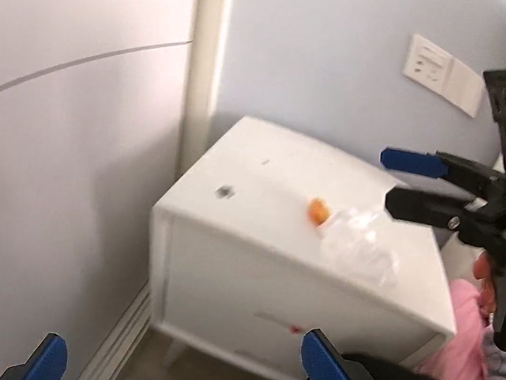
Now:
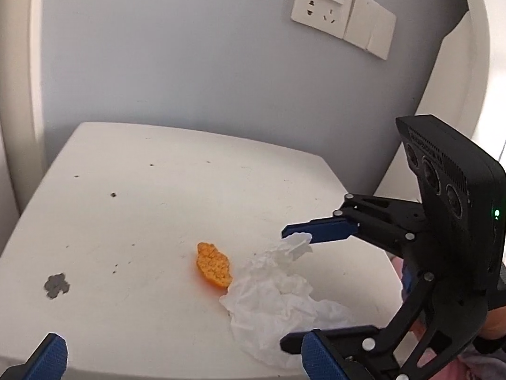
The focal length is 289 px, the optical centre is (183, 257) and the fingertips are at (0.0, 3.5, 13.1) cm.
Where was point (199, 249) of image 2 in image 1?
[315, 202]
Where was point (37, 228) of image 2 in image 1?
[214, 164]
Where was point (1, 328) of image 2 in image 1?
[182, 202]
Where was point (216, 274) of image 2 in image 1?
[320, 215]
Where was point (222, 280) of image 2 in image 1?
[323, 218]
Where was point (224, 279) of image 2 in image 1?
[324, 218]
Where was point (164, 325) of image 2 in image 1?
[285, 230]
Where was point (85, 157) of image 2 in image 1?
[248, 136]
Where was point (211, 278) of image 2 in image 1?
[316, 216]
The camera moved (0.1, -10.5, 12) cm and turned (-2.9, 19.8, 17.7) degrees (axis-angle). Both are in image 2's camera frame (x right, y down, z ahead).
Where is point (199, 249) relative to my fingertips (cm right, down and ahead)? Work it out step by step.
In image 1: (315, 202)
Lens distortion: too large to triangulate
Depth by eye ~ 23.2 cm
Right of the camera = (x - centre x) * depth / focal length = (199 - 183) * 23.2 / 289 = 1.3 cm
Down from the camera = (y - centre y) * depth / focal length = (249 - 257) * 23.2 / 289 = -0.6 cm
From the fingertips = (right, down, depth) - fingertips = (1.3, -0.6, 23.2) - (0.0, 3.5, 13.1) = (1.3, -4.1, 10.1) cm
Between the fingers? no
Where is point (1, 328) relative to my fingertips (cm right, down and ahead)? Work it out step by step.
In image 1: (182, 202)
Lens distortion: too large to triangulate
Depth by eye ~ 16.5 cm
Right of the camera ~ -12.5 cm
Down from the camera ~ 4.9 cm
From the fingertips = (right, down, depth) - fingertips = (-12.5, 4.9, 16.5) - (0.0, 3.5, 13.1) = (-12.5, 1.4, 3.4) cm
Between the fingers? no
